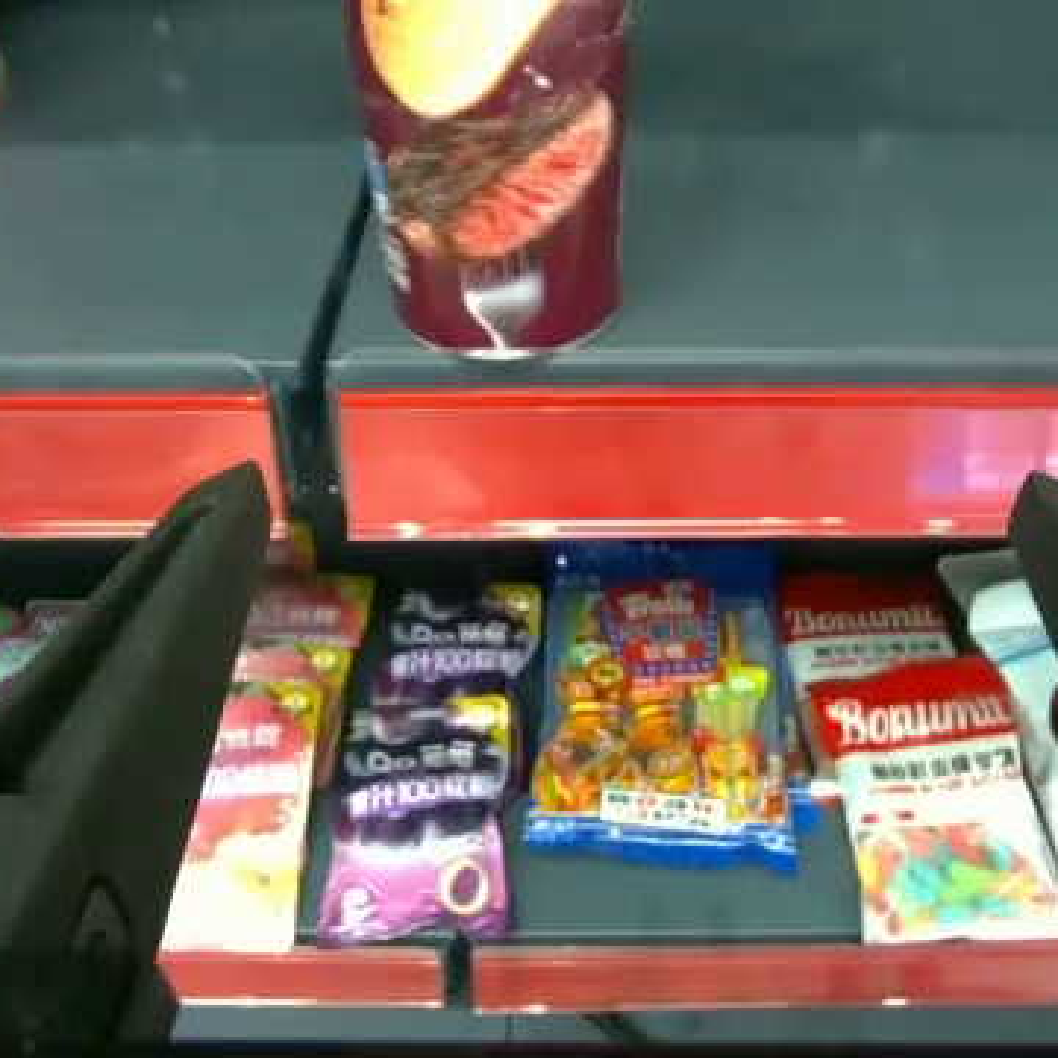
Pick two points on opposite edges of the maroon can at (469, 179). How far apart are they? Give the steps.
Real size ~ 5.9 cm
Endpoints: (371, 179), (618, 179)
Size in the image = 618 - 371 = 247 px
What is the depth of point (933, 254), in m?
0.283
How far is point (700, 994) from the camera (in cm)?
55.1
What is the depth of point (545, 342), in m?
0.247
